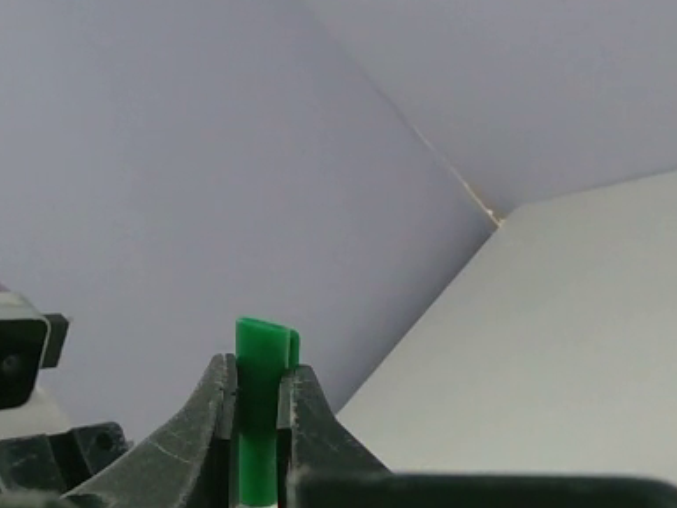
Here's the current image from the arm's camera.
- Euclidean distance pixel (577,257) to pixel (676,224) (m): 0.104
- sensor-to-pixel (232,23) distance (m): 0.859
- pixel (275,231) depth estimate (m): 0.858
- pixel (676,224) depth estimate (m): 0.624
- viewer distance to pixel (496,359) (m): 0.659
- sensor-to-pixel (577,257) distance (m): 0.706
